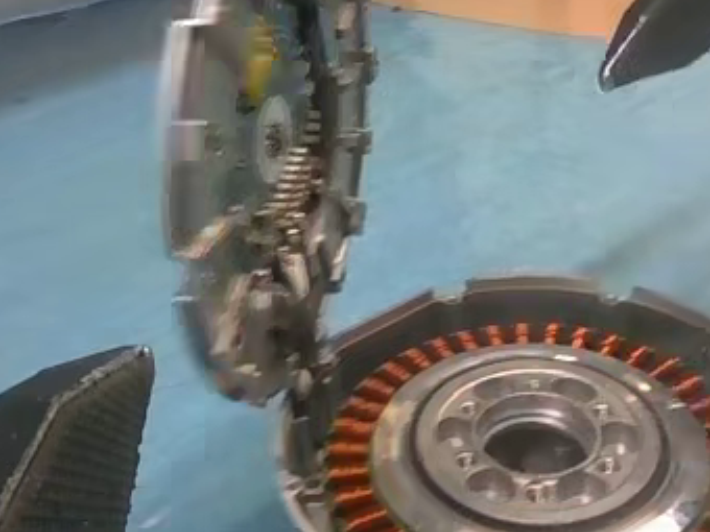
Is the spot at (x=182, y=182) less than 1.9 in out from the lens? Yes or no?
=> No
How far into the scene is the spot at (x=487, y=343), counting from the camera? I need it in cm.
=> 17.5 cm
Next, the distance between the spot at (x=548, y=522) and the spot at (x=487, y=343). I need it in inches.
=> 2.0 in
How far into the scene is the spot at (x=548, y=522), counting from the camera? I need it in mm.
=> 132 mm
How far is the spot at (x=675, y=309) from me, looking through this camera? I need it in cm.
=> 16.8 cm
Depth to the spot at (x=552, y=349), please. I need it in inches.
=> 6.7 in
